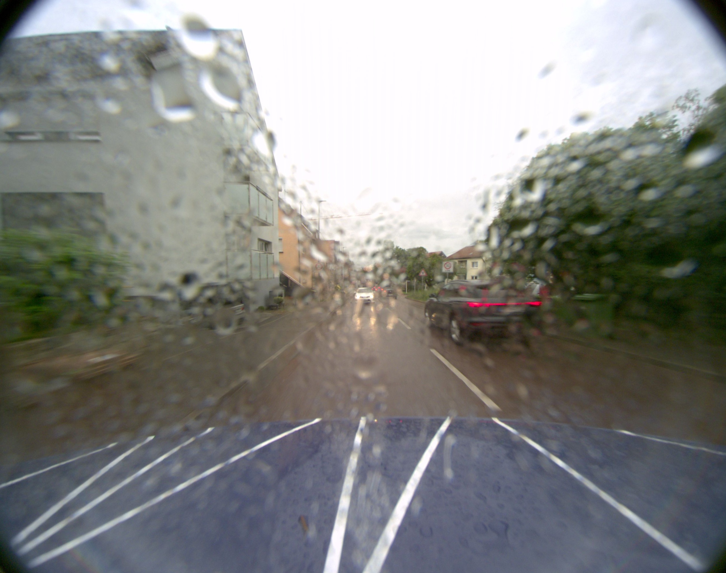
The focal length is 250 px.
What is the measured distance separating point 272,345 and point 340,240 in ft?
187

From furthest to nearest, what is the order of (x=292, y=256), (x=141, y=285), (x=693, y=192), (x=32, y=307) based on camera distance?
(x=292, y=256)
(x=141, y=285)
(x=693, y=192)
(x=32, y=307)

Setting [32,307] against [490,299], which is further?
[490,299]

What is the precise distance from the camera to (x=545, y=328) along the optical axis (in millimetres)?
4605

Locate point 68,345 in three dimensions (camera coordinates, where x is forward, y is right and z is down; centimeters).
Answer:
(338, -392, 75)

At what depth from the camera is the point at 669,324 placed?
27.5 ft

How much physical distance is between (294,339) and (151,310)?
4.24m

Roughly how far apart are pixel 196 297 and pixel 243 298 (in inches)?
106

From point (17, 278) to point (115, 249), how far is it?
4886 mm

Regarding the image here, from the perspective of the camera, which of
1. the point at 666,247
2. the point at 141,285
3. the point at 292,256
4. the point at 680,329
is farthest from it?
the point at 292,256

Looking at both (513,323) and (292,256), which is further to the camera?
(292,256)

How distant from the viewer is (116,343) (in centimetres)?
398

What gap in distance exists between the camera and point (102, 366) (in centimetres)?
378

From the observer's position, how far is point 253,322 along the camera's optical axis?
515 inches

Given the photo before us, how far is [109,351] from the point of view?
3874 millimetres

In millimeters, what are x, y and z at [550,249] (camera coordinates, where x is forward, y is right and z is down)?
(8286, 6044, -1285)

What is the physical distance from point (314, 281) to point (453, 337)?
2567 cm

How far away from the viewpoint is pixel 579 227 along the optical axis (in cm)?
652

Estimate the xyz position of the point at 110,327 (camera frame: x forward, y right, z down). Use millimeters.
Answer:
(4158, -4144, 617)

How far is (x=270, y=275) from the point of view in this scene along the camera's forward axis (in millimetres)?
12842

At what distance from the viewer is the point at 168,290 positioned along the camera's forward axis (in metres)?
7.63

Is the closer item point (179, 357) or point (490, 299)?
point (490, 299)

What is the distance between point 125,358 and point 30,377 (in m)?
1.18
